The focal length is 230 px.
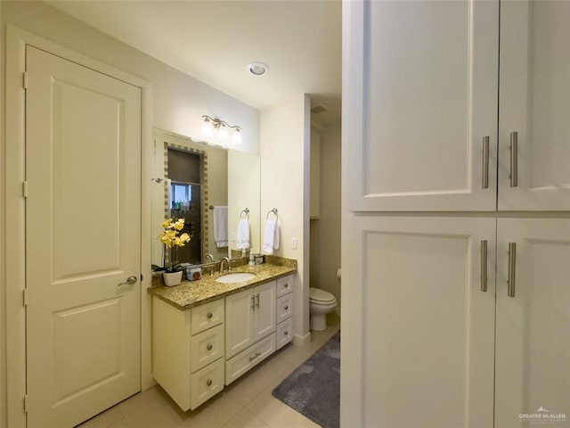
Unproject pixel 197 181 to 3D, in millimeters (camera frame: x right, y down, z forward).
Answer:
(-849, -314, 2230)

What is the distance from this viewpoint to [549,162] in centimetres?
54

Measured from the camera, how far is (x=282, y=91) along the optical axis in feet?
7.67

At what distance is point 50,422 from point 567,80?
8.95 feet

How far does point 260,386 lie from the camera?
1.85 metres

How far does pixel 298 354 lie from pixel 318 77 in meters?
2.63

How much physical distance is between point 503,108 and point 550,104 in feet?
0.27

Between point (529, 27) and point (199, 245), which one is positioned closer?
point (529, 27)

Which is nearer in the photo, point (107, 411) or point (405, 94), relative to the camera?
point (405, 94)

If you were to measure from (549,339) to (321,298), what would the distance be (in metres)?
2.29

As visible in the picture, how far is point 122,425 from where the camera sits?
1.50m

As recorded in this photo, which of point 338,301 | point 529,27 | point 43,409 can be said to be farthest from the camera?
point 338,301

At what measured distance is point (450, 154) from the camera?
26.1 inches

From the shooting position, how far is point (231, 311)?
1.80 meters

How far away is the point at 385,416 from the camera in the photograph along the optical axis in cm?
79

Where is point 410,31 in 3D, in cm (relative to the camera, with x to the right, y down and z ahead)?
(39, -57, 73)

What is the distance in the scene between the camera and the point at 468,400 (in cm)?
64

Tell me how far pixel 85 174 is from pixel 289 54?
168 centimetres

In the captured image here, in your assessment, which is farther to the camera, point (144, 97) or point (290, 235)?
point (290, 235)

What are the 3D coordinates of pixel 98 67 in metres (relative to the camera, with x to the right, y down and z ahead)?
(-1.26, -0.99, 1.55)

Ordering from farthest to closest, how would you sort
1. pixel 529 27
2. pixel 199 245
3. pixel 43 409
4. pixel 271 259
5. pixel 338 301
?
pixel 338 301, pixel 271 259, pixel 199 245, pixel 43 409, pixel 529 27

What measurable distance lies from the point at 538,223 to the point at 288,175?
2096 millimetres

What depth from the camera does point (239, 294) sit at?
188 cm
